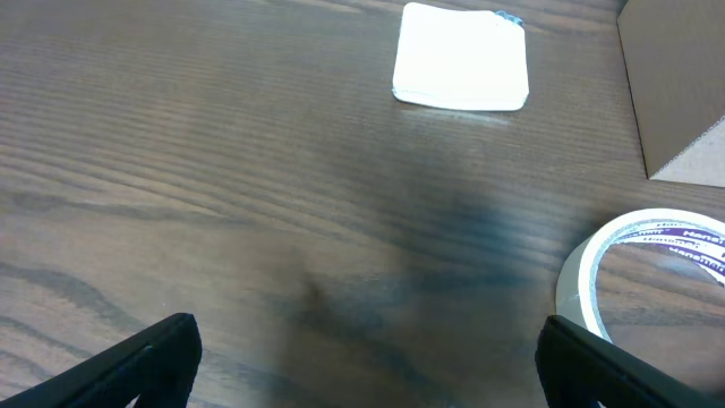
Q: You're looking through the wrist camera. How would you move to aim straight at the box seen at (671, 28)?
A: That's 16.2 centimetres right and 7.1 centimetres up.
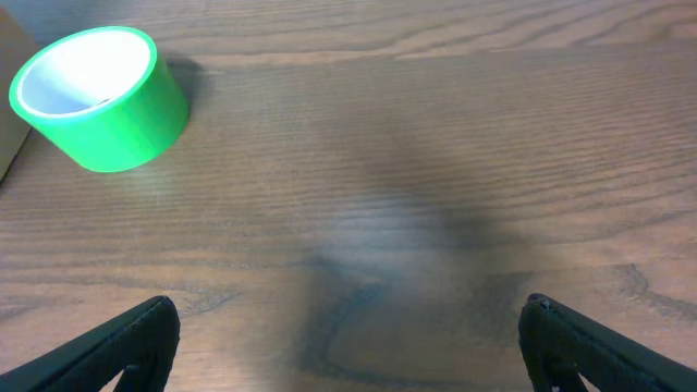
Q: You're looking through the wrist camera. How would you move to aim straight at the box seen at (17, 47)?
A: That's 24.5 centimetres left and 6.2 centimetres up.
